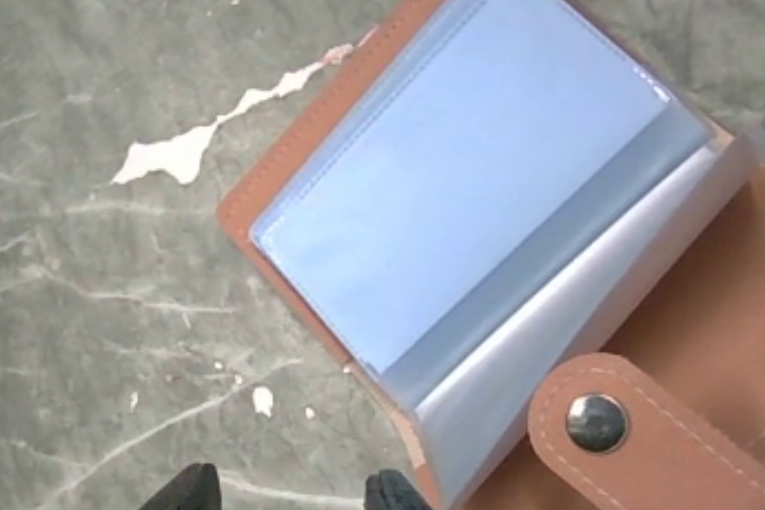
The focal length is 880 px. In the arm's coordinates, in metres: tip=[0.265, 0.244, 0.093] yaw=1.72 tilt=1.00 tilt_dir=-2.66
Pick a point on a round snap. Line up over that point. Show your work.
Round snap: pixel (599, 424)
Spot straight below the gripper: (437, 458)
Offset right in the image ≈ 0.047 m
Offset up in the image ≈ 0.009 m
Image right, in the arm's axes = (cos(yaw), sin(yaw)) = (cos(1.72), sin(1.72)) = (-0.149, 0.989)
Image up, in the arm's axes = (-sin(yaw), cos(yaw)) = (-0.989, -0.149)
Move = offset right · image right + offset up · image up = 0.047 · (-0.149, 0.989) + 0.009 · (-0.989, -0.149) = (-0.016, 0.045) m
Goal = tip + move = (0.265, 0.244) + (-0.016, 0.045) = (0.249, 0.289) m
Distance to move = √((-0.016)² + 0.045²) = 0.048 m
Lined up before moving (within 0.02 m)? 0.048 ≥ 0.02, so no
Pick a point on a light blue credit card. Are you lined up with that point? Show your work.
Light blue credit card: pixel (484, 185)
Spot straight below the gripper: (437, 458)
Offset right in the image ≈ 0.010 m
Offset up in the image ≈ 0.066 m
Image right, in the arm's axes = (cos(yaw), sin(yaw)) = (cos(1.72), sin(1.72)) = (-0.149, 0.989)
Image up, in the arm's axes = (-sin(yaw), cos(yaw)) = (-0.989, -0.149)
Move = offset right · image right + offset up · image up = 0.010 · (-0.149, 0.989) + 0.066 · (-0.989, -0.149) = (-0.067, 0.000) m
Goal = tip + move = (0.265, 0.244) + (-0.067, 0.000) = (0.198, 0.244) m
Distance to move = √((-0.067)² + 0.000²) = 0.067 m
Lined up (within 0.02 m)? 0.067 ≥ 0.02, so no
